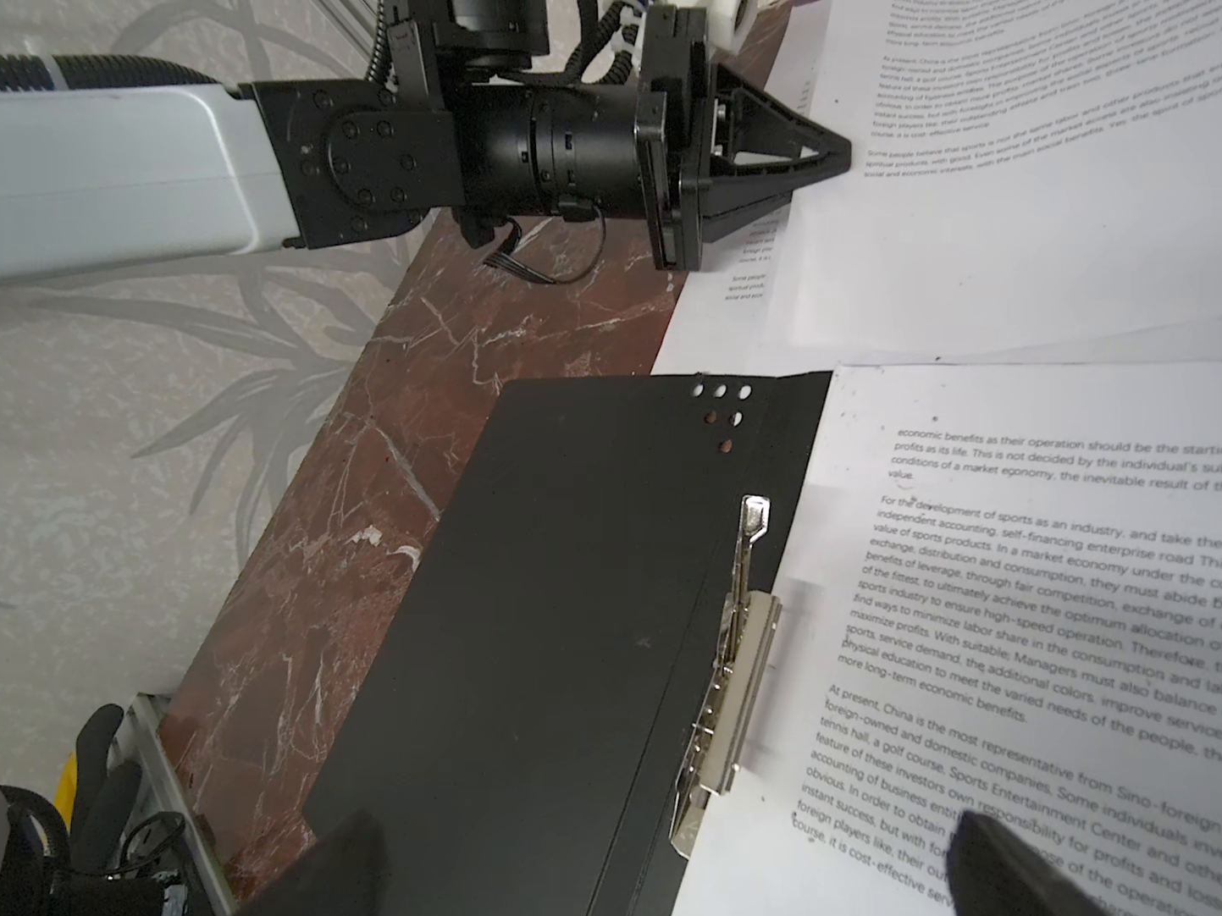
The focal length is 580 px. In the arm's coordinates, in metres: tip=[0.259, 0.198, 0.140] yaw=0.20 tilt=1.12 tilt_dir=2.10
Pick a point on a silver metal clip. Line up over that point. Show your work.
Silver metal clip: pixel (752, 611)
Spot straight below the gripper: (872, 864)
Error right in the picture ≈ -0.024 m
Error up in the picture ≈ 0.078 m
Picture right, in the arm's axes = (cos(yaw), sin(yaw)) = (cos(0.20), sin(0.20)) = (0.980, 0.199)
Picture up, in the arm's axes = (-sin(yaw), cos(yaw)) = (-0.199, 0.980)
Move = error right × picture right + error up × picture up = -0.024 × (0.980, 0.199) + 0.078 × (-0.199, 0.980) = (-0.039, 0.072) m
Goal = tip + move = (0.259, 0.198) + (-0.039, 0.072) = (0.220, 0.270) m
Length of the move = √((-0.039)² + 0.072²) = 0.082 m
Lined up already (within 0.02 m)? 0.082 ≥ 0.02, so no
